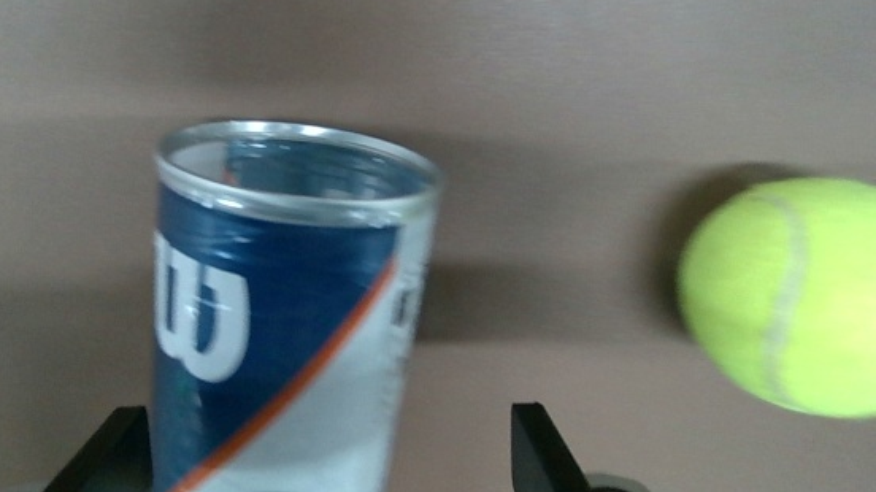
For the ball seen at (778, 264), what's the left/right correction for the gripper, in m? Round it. 0.11 meters right
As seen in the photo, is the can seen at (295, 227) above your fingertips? yes
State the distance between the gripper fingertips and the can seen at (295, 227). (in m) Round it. 0.06 meters
